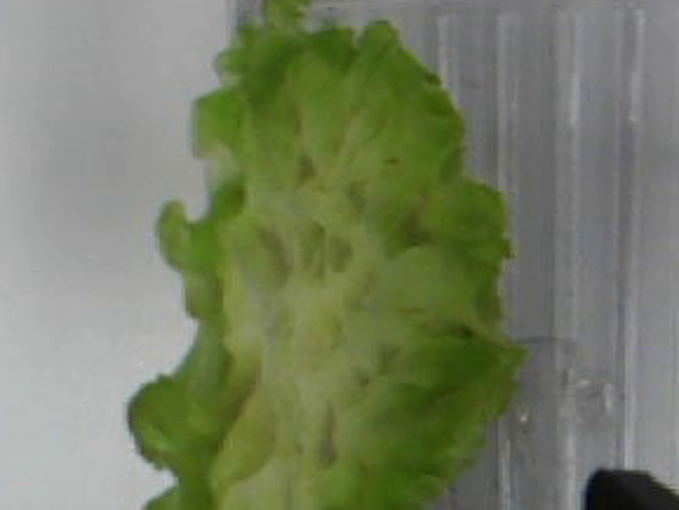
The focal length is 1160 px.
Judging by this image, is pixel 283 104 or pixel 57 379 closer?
pixel 283 104

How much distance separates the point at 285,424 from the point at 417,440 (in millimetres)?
51

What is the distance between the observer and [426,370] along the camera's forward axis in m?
0.215

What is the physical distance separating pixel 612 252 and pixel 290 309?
79 mm

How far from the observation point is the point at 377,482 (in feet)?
0.708

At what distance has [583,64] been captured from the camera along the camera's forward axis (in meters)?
0.221

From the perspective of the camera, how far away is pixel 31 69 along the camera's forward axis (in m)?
0.213

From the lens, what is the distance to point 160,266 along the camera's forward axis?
22.2 centimetres

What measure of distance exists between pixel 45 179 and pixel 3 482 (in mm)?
62

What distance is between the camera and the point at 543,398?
0.233 m

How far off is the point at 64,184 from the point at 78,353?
0.033 meters

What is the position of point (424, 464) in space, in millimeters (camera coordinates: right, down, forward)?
(16, 40, 222)

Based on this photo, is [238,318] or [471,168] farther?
[471,168]

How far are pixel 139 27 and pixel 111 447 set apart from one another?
0.271ft

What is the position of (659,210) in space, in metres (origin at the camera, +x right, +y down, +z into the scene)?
(0.060, -0.008, 0.228)

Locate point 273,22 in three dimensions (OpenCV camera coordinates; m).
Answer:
(-0.010, -0.034, 0.168)

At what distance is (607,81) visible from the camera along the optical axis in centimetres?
22.2

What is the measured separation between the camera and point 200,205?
22.1cm

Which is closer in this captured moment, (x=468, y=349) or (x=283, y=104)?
(x=283, y=104)

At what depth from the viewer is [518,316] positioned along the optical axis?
23.0cm

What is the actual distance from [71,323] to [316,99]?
0.252 feet
